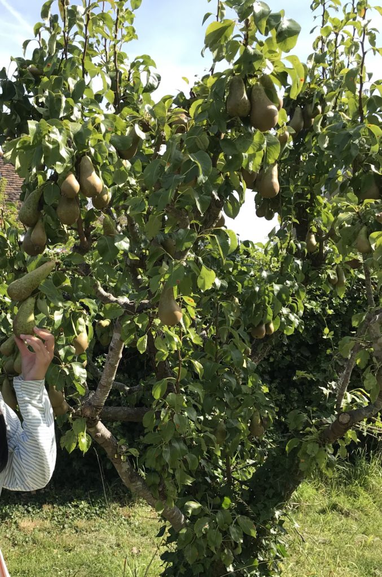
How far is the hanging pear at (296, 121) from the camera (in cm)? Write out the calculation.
Opposite edges: (301, 108), (292, 129)
Actual size ≈ 11.4 cm
Size in the image = sqrt((301 - 292)^2 + (129 - 108)^2) = 23 px
Focal length ≈ 540 px
Depth = focal length * actual size / size in the image = 540 * 11.4 / 23 = 267.7 cm
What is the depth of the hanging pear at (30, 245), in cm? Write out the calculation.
Opposite edges: (24, 235), (41, 254)
Actual size ≈ 8.8 cm
Size in the image = sqrt((41 - 24)^2 + (254 - 235)^2) = 25 px
Depth = focal length * actual size / size in the image = 540 * 8.8 / 25 = 190.1 cm
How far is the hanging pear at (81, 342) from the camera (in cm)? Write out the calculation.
Opposite edges: (81, 332), (81, 354)
Actual size ≈ 8.6 cm
Size in the image = 354 - 332 = 22 px
Depth = focal length * actual size / size in the image = 540 * 8.6 / 22 = 211.1 cm
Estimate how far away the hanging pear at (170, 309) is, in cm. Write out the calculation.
Opposite edges: (164, 287), (177, 324)
Actual size ≈ 13.8 cm
Size in the image = sqrt((177 - 164)^2 + (324 - 287)^2) = 39 px
Depth = focal length * actual size / size in the image = 540 * 13.8 / 39 = 191.1 cm
